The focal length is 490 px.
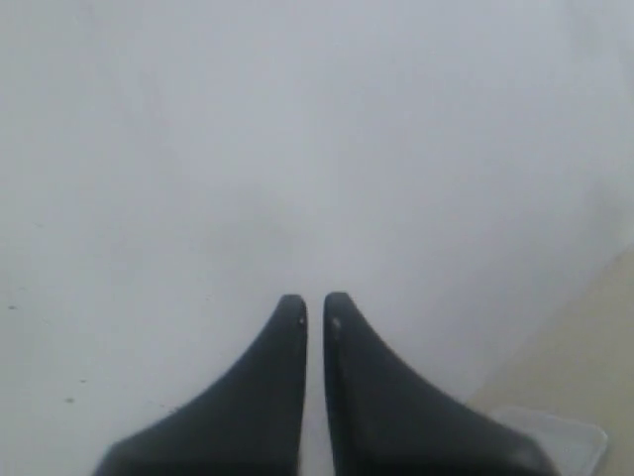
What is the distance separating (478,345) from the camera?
97.1 centimetres

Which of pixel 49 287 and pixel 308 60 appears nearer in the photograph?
pixel 49 287

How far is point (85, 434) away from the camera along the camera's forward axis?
0.652 metres

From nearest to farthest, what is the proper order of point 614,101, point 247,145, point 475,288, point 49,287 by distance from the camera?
point 49,287
point 247,145
point 475,288
point 614,101

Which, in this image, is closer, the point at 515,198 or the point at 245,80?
the point at 245,80

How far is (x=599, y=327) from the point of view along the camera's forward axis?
97.1cm

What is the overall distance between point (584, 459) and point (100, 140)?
2.673 feet

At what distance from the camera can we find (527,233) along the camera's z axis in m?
1.040

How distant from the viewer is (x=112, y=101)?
67.0cm

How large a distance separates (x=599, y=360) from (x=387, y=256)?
0.426m

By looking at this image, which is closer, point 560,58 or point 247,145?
point 247,145

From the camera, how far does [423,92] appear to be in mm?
917

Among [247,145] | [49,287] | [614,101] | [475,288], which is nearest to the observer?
[49,287]

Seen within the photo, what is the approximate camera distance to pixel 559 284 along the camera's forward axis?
3.554 feet

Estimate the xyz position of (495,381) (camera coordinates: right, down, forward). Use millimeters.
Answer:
(352, 322, 959)

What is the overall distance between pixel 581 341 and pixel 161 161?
0.845m

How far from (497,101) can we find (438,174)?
0.722 feet

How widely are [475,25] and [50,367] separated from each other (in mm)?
939

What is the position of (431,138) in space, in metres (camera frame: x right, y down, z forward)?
(0.220, -0.147, 0.925)

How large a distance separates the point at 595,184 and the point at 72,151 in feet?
3.585

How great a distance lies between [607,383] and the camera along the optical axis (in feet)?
2.708

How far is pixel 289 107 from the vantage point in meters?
0.789

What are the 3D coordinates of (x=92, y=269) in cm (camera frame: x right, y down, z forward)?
(-29.8, 7.1, 65.7)
